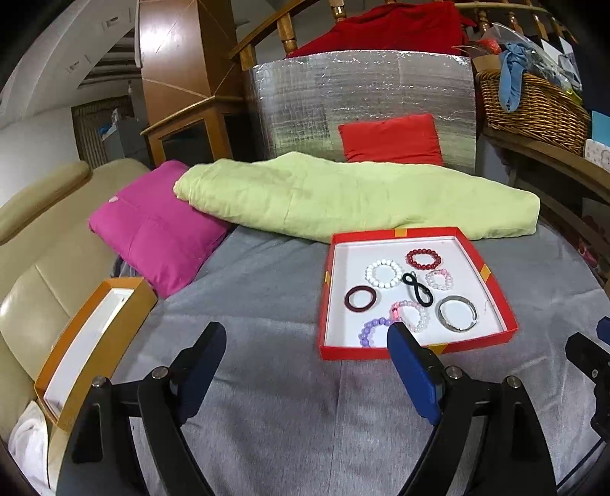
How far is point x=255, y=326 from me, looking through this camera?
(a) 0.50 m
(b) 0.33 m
b
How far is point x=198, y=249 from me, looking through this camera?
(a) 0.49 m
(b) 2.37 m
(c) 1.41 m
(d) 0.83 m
a
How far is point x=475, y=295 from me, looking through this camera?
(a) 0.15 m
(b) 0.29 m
b
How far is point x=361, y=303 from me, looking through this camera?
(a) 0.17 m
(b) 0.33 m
b
